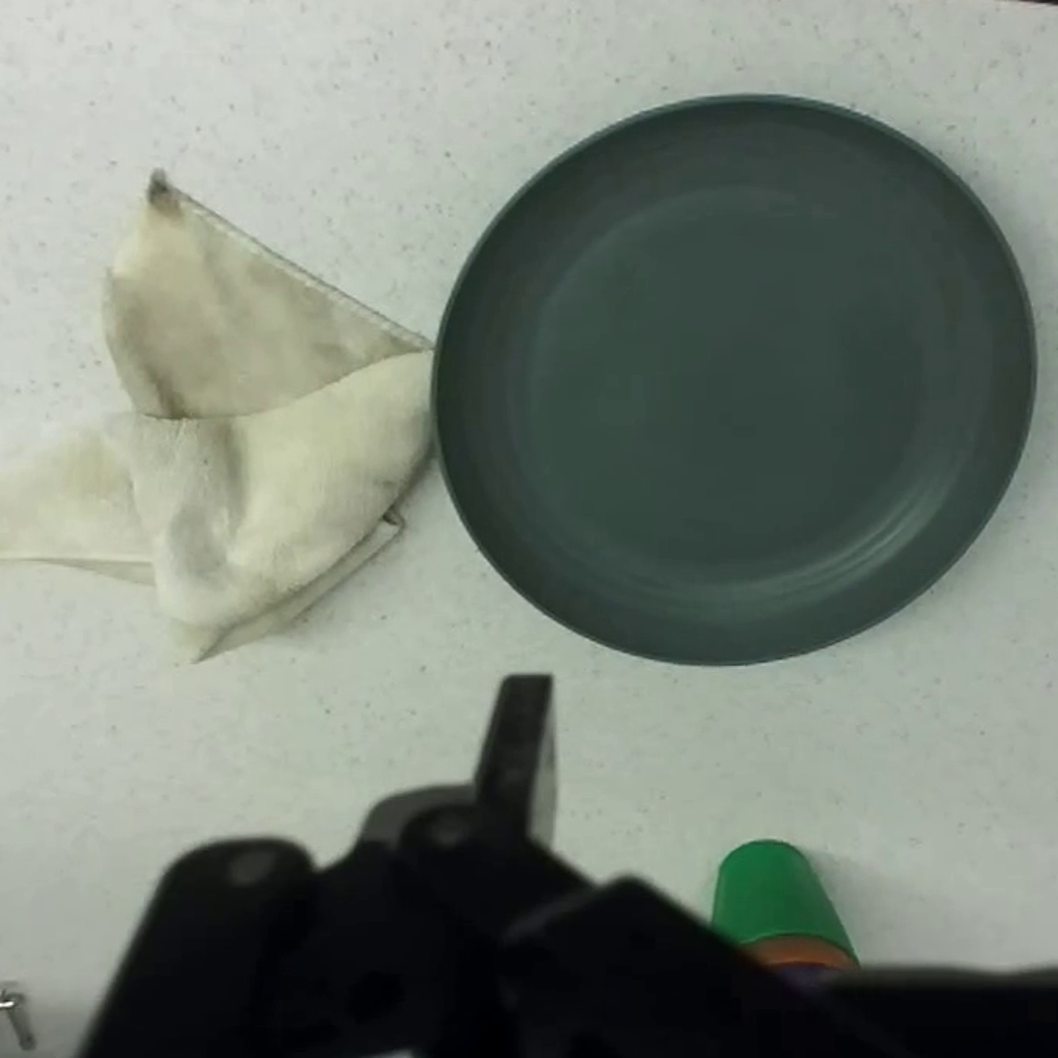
Operator: Look at the beige-grey cloth seen at [225, 494]: is the dark green round plate seen at [732, 377] to its left or its right in the photo?
Robot: right
Operator: Is the 8 inches finger gap too small to fit the dark green round plate seen at [732, 377]? True or false?
Robot: true
